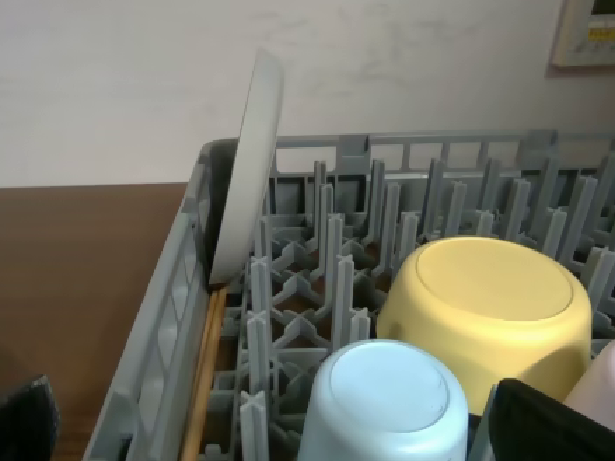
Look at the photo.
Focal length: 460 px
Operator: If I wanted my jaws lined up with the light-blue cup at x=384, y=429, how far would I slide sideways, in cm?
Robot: Right 4 cm.
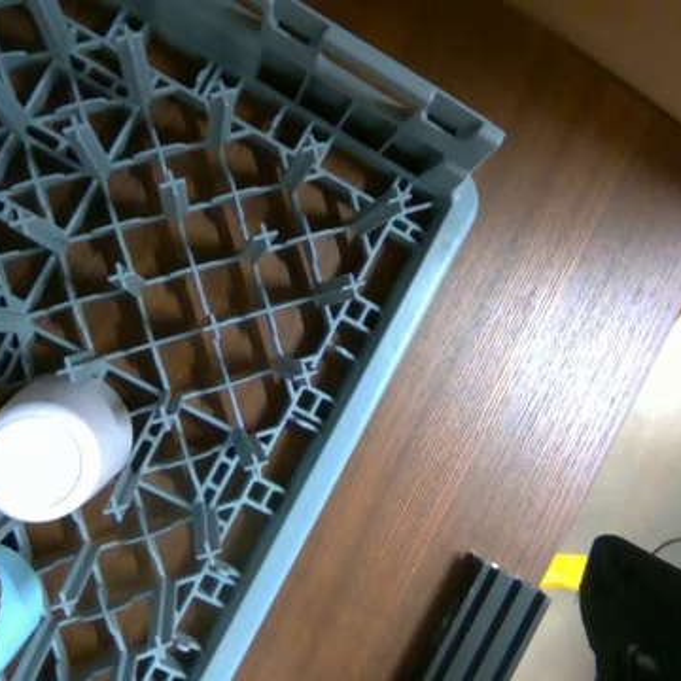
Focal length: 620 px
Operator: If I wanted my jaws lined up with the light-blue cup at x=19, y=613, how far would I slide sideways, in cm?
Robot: Left 15 cm.
